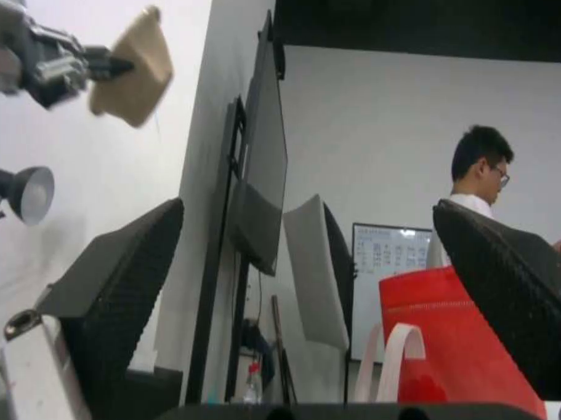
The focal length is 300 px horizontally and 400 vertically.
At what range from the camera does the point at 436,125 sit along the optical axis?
300.5 centimetres

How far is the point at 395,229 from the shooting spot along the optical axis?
2.776 meters

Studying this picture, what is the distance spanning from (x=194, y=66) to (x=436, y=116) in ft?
9.104

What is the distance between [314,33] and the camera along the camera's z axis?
10.411ft

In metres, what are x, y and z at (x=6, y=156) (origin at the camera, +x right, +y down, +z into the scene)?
(-0.928, -0.136, 1.012)

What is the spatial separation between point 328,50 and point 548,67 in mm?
2212

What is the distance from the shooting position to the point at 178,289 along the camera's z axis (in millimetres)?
982

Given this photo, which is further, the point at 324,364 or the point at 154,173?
the point at 324,364

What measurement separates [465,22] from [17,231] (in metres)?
3.703

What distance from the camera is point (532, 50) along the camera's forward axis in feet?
9.632

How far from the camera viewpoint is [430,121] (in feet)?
9.895

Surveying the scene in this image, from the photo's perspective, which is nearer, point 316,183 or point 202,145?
point 202,145

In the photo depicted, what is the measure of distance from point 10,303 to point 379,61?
325.6cm

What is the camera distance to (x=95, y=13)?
42.05 inches

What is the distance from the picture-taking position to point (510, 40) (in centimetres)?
295.2

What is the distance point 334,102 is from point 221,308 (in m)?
2.343

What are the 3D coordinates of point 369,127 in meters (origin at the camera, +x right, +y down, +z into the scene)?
(0.909, -0.633, 3.061)

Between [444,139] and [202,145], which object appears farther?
[444,139]

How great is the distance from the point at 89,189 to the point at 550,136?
376.8 centimetres

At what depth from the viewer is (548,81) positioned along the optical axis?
295.4 centimetres

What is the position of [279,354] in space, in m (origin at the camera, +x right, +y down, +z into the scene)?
(-0.008, 0.978, 2.709)
